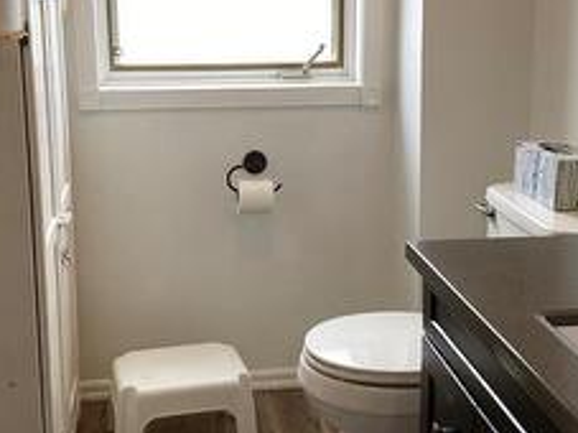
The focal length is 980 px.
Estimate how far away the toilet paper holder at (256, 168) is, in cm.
306.1
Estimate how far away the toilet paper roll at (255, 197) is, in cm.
298.3
